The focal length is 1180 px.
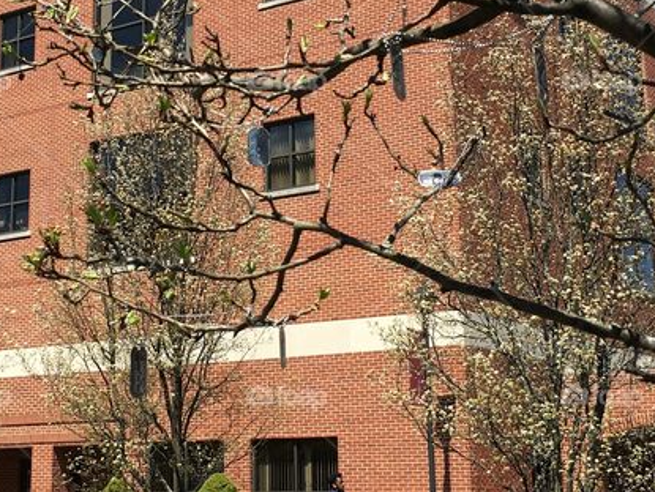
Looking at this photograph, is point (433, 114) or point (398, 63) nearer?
point (398, 63)

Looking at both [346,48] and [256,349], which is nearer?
[346,48]

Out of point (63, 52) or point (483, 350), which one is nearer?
point (63, 52)

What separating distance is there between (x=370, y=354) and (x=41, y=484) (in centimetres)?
860

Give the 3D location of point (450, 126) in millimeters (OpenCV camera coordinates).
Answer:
(1702, -1662, 16457)

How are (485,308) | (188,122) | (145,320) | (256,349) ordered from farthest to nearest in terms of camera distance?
(256,349), (145,320), (485,308), (188,122)

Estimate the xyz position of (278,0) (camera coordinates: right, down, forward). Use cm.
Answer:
(-98, -493, 2343)

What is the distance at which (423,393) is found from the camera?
16981 millimetres

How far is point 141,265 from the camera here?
362 cm

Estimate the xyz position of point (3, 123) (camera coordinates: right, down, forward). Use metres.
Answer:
(-7.67, -2.89, 27.45)

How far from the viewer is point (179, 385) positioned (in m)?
17.3

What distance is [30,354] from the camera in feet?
84.4

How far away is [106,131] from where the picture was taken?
1860cm

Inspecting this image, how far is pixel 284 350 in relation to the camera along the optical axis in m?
22.3

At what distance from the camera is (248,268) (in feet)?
13.6

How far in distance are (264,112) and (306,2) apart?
762 inches

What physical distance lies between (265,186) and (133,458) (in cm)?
498

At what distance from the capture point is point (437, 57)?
63.1 feet

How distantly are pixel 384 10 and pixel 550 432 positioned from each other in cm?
1014

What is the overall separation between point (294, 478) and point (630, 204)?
10633 millimetres

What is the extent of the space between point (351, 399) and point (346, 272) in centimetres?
233

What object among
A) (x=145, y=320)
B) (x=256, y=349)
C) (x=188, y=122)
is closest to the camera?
(x=188, y=122)

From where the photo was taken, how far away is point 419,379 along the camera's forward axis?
17.9 meters
